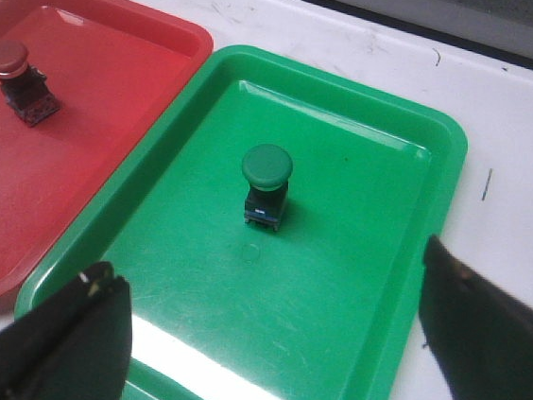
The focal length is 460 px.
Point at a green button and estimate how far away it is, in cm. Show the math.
Position in the image: (266, 164)
Edge pixels: (246, 177), (289, 156)
Apparent size = sqrt((289 - 246)^2 + (177 - 156)^2) = 48 px
Physical size: about 3.6 cm
Depth = focal length * physical size / apparent size = 460 * 3.6 / 48 = 34.5 cm
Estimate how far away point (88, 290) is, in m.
0.10
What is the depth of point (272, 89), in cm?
48.0
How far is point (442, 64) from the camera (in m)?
0.51
